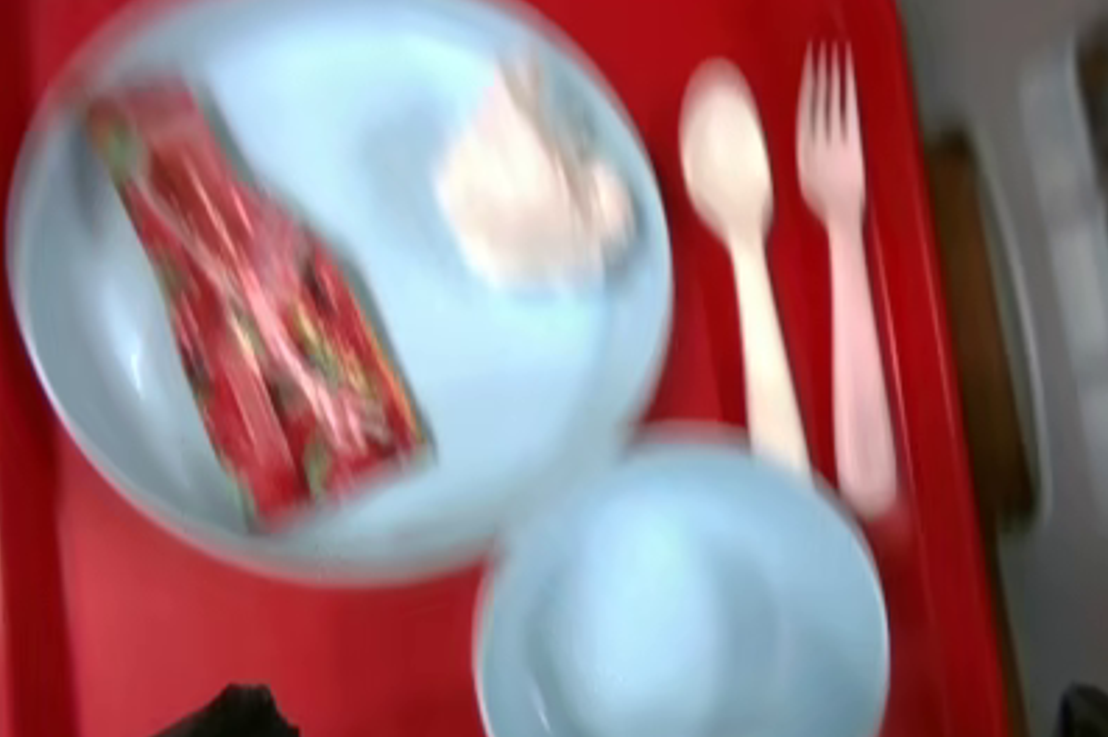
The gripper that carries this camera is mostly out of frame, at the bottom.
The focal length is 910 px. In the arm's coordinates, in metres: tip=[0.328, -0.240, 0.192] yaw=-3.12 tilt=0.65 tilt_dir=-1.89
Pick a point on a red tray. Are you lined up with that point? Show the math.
Red tray: pixel (129, 623)
Where the gripper would land if it went straight down: (523, 613)
Error right in the image ≈ -0.111 m
Error up in the image ≈ -0.004 m
Image right, in the arm's axes = (cos(yaw), sin(yaw)) = (cos(-3.12), sin(-3.12)) = (-1.000, -0.022)
Image up, in the arm's axes = (-sin(yaw), cos(yaw)) = (0.022, -1.000)
Move = error right × image right + error up × image up = -0.111 × (-1.000, -0.022) + (-0.004) × (0.022, -1.000) = (0.111, 0.006) m
New position = tip + move = (0.328, -0.240) + (0.111, 0.006) = (0.439, -0.234) m
Length of the move = √(0.111² + 0.006²) = 0.111 m
Lined up (within 0.02 m)? 0.111 ≥ 0.02, so no
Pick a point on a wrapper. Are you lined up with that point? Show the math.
Wrapper: pixel (302, 397)
Where the gripper would land if it went straight down: (523, 613)
Error right in the image ≈ -0.067 m
Error up in the image ≈ 0.062 m
Image right, in the arm's axes = (cos(yaw), sin(yaw)) = (cos(-3.12), sin(-3.12)) = (-1.000, -0.022)
Image up, in the arm's axes = (-sin(yaw), cos(yaw)) = (0.022, -1.000)
Move = error right × image right + error up × image up = -0.067 × (-1.000, -0.022) + 0.062 × (0.022, -1.000) = (0.068, -0.061) m
New position = tip + move = (0.328, -0.240) + (0.068, -0.061) = (0.396, -0.301) m
Length of the move = √(0.068² + (-0.061)²) = 0.091 m
Lined up (within 0.02 m)? 0.091 ≥ 0.02, so no
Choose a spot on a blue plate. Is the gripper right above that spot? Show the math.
Blue plate: pixel (341, 43)
Where the gripper would land if it went straight down: (523, 613)
Error right in the image ≈ -0.062 m
Error up in the image ≈ 0.175 m
Image right, in the arm's axes = (cos(yaw), sin(yaw)) = (cos(-3.12), sin(-3.12)) = (-1.000, -0.022)
Image up, in the arm's axes = (-sin(yaw), cos(yaw)) = (0.022, -1.000)
Move = error right × image right + error up × image up = -0.062 × (-1.000, -0.022) + 0.175 × (0.022, -1.000) = (0.066, -0.174) m
New position = tip + move = (0.328, -0.240) + (0.066, -0.174) = (0.394, -0.414) m
Length of the move = √(0.066² + (-0.174)²) = 0.186 m
Lined up (within 0.02 m)? 0.186 ≥ 0.02, so no
